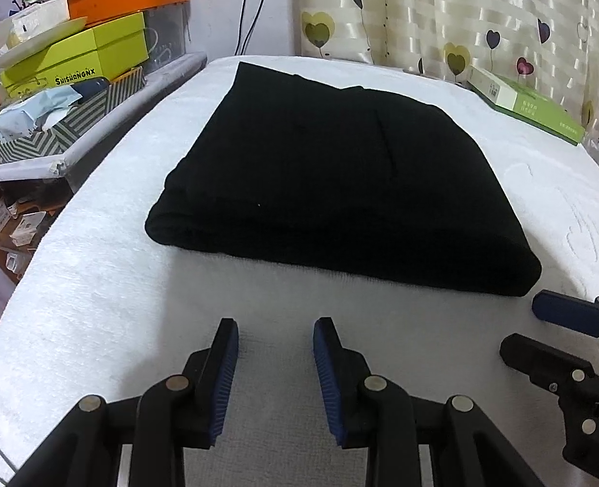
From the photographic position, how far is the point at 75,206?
17.1 cm

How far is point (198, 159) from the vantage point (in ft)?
0.495

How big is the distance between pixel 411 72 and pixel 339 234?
0.493 metres

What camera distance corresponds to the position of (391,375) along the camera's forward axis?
11.3cm

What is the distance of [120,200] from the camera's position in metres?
0.175

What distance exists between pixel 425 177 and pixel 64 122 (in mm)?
363

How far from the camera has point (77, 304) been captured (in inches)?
4.80

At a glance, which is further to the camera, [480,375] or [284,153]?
[284,153]

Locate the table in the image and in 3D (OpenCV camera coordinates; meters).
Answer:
[96,285], at (-0.109, 0.022, 0.131)

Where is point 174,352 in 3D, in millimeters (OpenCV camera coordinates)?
(-53, 47, 113)

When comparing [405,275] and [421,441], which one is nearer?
[421,441]

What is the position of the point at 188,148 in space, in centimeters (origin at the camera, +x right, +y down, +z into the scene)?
(-8.9, -7.7, 21.8)

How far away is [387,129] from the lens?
0.637ft

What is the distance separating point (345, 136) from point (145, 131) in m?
0.190

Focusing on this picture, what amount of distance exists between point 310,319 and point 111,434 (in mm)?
94

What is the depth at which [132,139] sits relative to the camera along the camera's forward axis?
0.762 feet

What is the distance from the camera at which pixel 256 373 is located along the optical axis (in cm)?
11.1

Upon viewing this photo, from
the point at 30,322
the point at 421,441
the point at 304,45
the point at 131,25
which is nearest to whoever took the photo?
the point at 421,441
